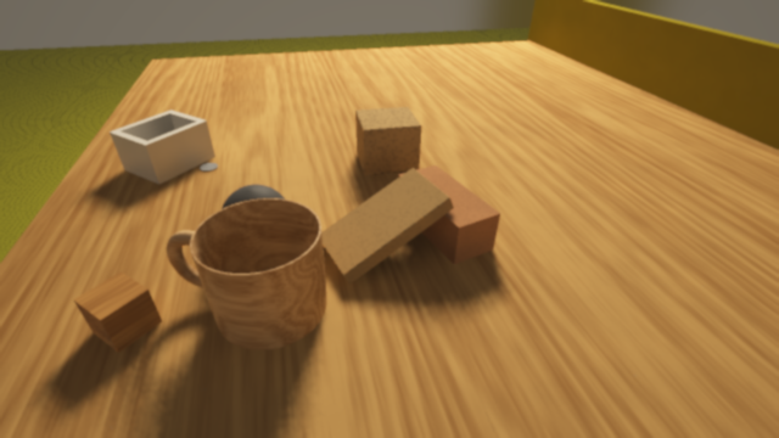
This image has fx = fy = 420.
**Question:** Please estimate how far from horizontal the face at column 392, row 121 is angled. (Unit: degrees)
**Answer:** 0°

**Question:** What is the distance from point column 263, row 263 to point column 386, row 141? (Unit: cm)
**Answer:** 18.9 cm

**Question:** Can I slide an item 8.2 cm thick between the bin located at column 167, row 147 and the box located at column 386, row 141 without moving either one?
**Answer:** yep

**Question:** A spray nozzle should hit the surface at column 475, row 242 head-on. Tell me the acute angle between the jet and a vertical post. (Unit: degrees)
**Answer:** 90°

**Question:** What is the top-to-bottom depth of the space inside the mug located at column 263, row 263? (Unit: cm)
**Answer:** 6.3 cm

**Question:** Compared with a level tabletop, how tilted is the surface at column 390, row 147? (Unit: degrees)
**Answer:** 90°

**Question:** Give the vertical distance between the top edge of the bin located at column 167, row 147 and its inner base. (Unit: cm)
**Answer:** 3.8 cm

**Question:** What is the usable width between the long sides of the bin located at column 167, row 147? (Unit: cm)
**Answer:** 4.6 cm

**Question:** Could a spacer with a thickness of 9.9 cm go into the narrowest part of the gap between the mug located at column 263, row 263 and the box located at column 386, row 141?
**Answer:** yep

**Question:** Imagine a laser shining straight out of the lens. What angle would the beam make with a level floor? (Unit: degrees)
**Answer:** 35°

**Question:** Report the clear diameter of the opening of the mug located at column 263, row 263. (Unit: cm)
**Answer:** 7.7 cm

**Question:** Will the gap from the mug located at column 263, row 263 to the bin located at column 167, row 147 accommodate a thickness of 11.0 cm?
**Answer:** yep

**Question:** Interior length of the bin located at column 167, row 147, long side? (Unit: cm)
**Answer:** 6.0 cm

